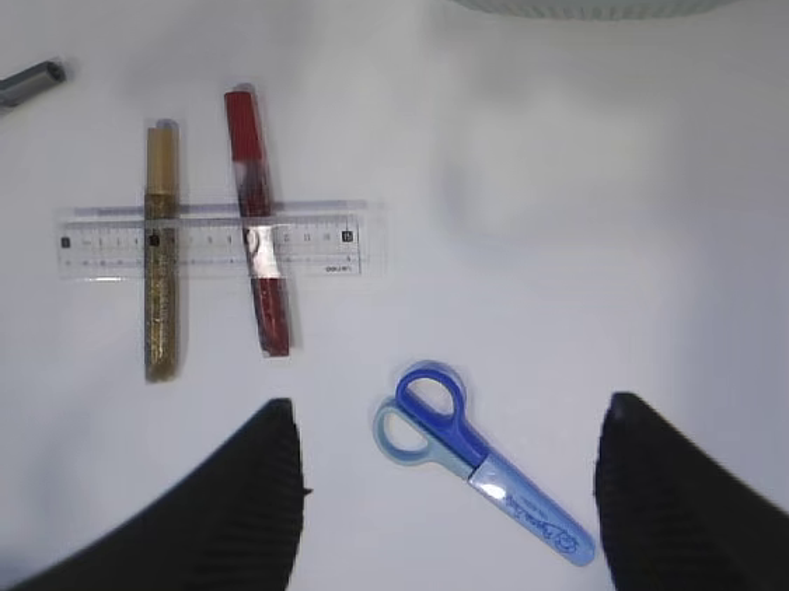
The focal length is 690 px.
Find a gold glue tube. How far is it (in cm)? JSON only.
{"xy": [160, 205], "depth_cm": 34.5}
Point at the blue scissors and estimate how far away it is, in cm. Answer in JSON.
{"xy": [456, 444], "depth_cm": 33.2}
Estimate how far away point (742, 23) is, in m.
0.289
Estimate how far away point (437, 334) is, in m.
0.334
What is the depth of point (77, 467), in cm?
38.8
